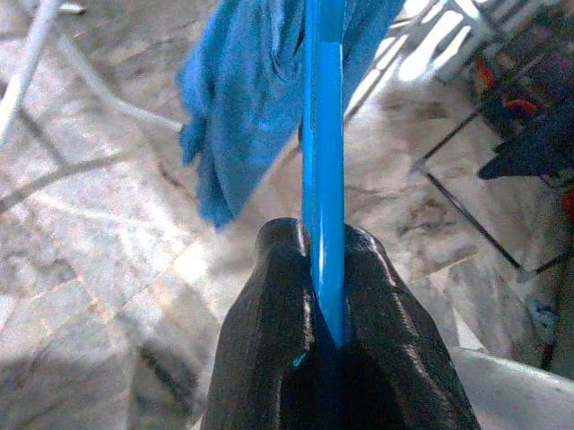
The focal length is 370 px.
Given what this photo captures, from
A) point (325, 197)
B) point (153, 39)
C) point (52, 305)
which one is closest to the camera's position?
point (325, 197)

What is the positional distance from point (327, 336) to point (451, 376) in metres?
0.02

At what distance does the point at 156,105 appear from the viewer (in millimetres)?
966

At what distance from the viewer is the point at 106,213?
0.78 m

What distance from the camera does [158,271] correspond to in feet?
2.52

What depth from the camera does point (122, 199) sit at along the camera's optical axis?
0.81 m

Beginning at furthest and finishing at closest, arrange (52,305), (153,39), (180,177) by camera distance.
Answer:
(153,39)
(180,177)
(52,305)

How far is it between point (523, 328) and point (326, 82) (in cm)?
137.0

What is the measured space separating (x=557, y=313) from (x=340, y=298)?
1496 millimetres

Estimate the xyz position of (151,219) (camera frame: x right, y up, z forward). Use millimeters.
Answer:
(-311, -15, 812)

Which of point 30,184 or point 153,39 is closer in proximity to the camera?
point 30,184

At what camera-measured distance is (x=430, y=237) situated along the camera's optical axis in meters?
1.19

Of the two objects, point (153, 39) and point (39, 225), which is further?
point (153, 39)

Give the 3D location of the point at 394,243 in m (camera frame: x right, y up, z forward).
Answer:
(0.318, -0.091, 1.103)

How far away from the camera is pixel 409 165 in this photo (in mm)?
1332

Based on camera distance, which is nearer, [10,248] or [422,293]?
[10,248]

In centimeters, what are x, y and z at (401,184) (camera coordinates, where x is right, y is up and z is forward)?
(38.8, 9.8, 125.7)

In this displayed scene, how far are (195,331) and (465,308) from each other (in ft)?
2.64

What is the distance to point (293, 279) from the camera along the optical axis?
2.61 inches

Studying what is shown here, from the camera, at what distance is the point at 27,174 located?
0.75 metres

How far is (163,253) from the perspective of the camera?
790mm

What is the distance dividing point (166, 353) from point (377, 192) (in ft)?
2.60

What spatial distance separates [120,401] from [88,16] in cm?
99.8
